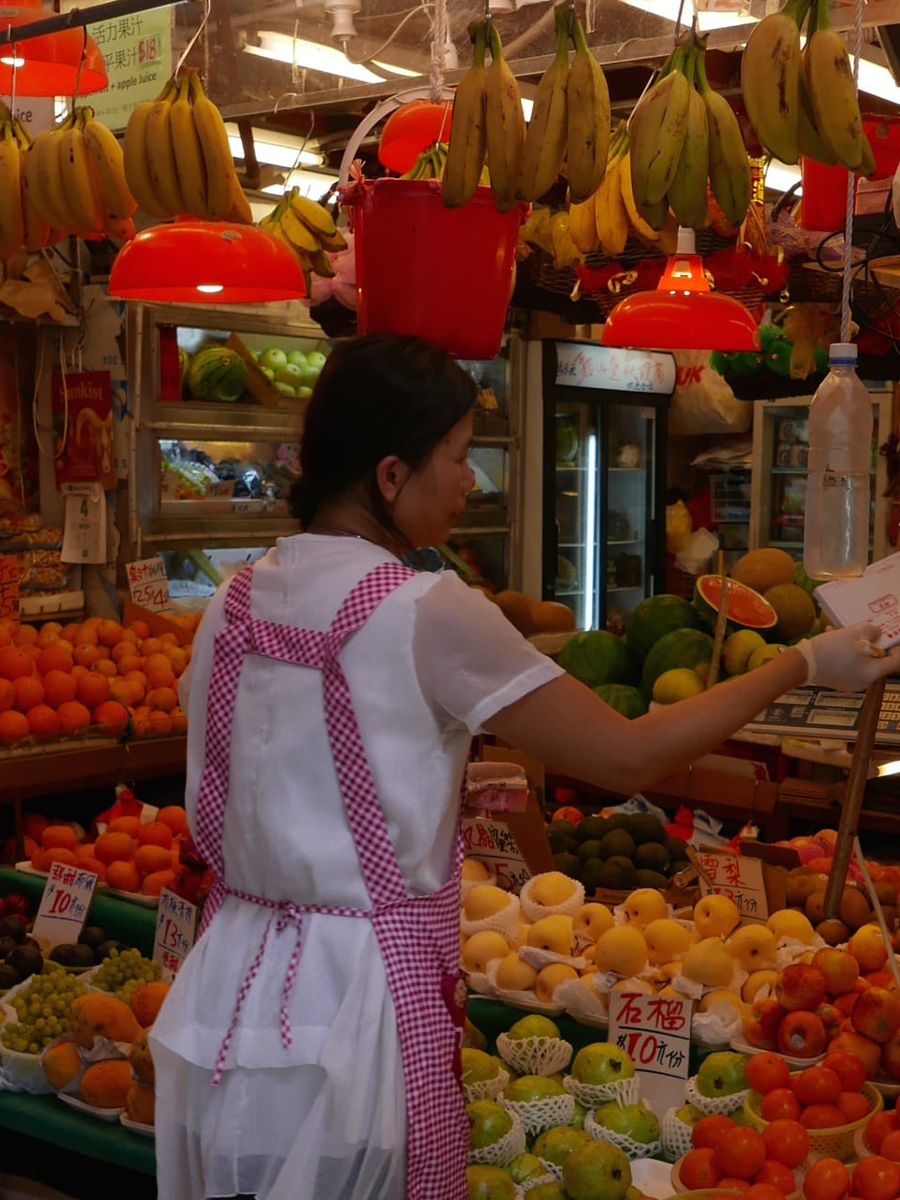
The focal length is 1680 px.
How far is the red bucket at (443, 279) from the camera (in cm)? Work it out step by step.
Edges: (432, 180), (433, 344)
Physical span ≈ 27.8 cm
Span in pixels = √((433 − 432)² + (344 − 180)²) = 164 px
Depth = focal length × physical span / span in pixels = 1680 × 27.8 / 164 = 284.8 cm
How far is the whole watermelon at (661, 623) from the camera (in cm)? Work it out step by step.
Edges: (626, 646), (693, 604)
Physical span ≈ 30.7 cm
Span in pixels = √((693 − 626)² + (646 − 604)²) = 79 px
Depth = focal length × physical span / span in pixels = 1680 × 30.7 / 79 = 652.9 cm
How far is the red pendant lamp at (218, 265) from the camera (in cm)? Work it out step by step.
Edges: (110, 272), (302, 272)
Physical span ≈ 37.8 cm
Span in pixels = 302 − 110 = 192 px
Depth = focal length × physical span / span in pixels = 1680 × 37.8 / 192 = 330.7 cm
